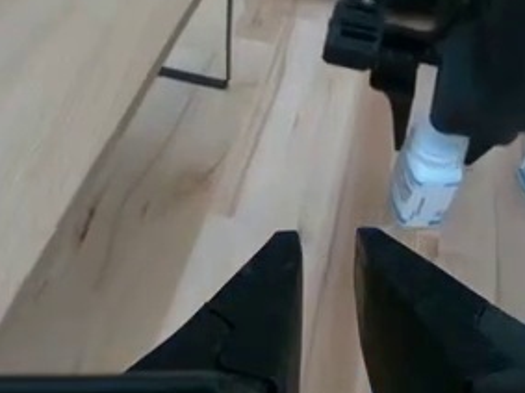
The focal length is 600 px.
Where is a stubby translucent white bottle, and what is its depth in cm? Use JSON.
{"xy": [427, 171], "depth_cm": 41.6}
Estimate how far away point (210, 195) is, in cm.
47.0
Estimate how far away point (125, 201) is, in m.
0.460
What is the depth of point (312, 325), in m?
0.402
